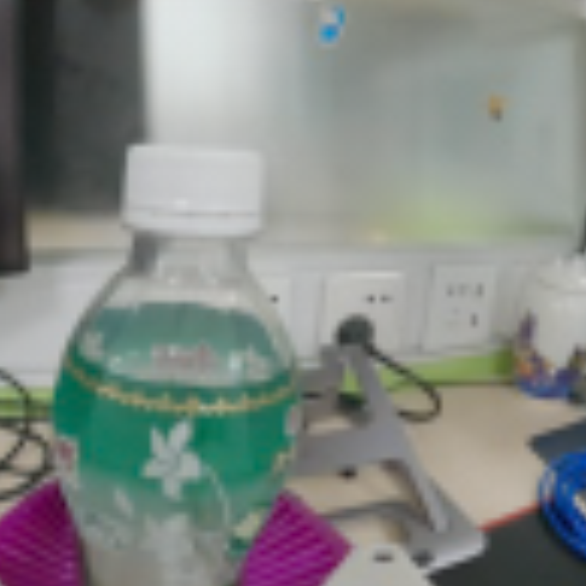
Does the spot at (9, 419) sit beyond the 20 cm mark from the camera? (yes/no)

yes

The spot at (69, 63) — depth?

In this image, the depth of the spot at (69, 63) is roughly 38.6 cm.

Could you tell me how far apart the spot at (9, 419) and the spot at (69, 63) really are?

The real-world distance between the spot at (9, 419) and the spot at (69, 63) is approximately 31.4 cm.

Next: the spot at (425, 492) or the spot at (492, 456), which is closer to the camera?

Weighing the spot at (425, 492) against the spot at (492, 456) for camera distance, the nearer is the spot at (425, 492).

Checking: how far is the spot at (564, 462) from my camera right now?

The distance between the lens and the spot at (564, 462) is 39.1 cm.

